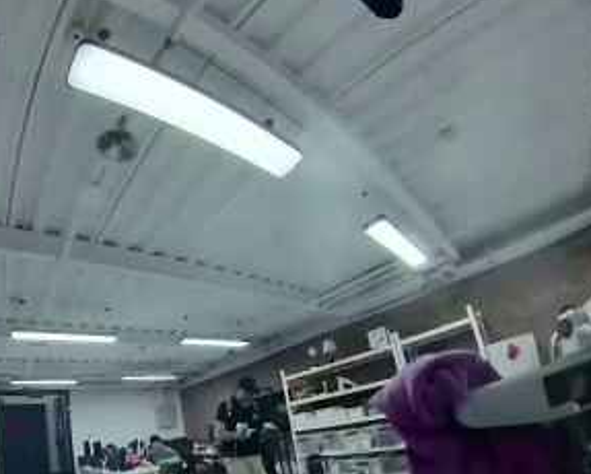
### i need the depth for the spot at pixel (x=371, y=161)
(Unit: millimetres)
About 2213 millimetres.

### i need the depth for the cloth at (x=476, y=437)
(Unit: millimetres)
About 155 millimetres.

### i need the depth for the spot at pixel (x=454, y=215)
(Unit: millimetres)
About 3474 millimetres.

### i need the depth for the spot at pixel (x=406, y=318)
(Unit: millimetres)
About 4444 millimetres.

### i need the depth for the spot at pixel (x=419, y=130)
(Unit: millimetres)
About 2378 millimetres.

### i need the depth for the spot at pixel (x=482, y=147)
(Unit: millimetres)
About 2632 millimetres.

